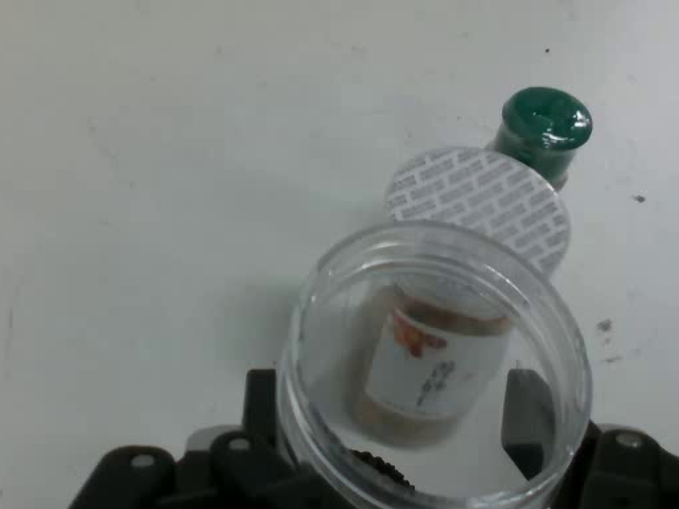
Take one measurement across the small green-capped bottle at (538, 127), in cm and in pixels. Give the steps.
Actual size ~ 3.3 cm
Edge pixels: (503, 108), (576, 148)
Size in the image = sqrt((576 - 503)**2 + (148 - 108)**2) = 83 px
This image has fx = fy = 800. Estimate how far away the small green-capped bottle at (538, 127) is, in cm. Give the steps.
Depth = focal length * actual size / size in the image = 800 * 3.3 / 83 = 31.8 cm
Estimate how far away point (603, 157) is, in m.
0.461
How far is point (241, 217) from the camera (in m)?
0.418
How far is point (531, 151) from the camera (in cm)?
32.0
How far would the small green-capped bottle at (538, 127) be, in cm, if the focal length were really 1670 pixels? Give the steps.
Depth = focal length * actual size / size in the image = 1670 * 3.3 / 83 = 66.4 cm
